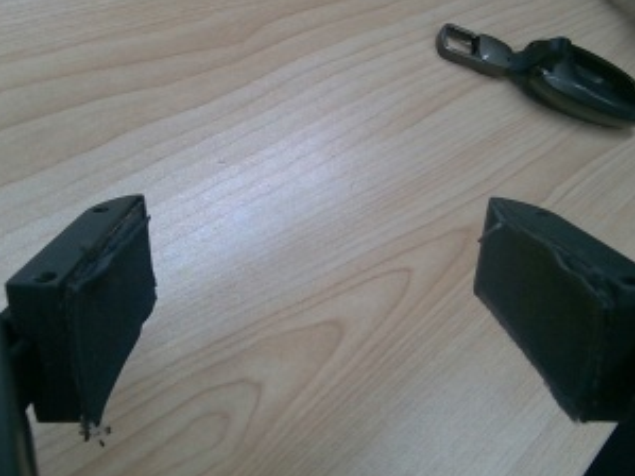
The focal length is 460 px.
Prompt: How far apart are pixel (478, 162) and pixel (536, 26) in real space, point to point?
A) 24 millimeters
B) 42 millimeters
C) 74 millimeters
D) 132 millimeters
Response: D

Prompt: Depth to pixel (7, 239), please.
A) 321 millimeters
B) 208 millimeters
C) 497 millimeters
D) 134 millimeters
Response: D

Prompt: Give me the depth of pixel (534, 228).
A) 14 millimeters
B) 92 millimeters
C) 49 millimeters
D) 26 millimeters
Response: B

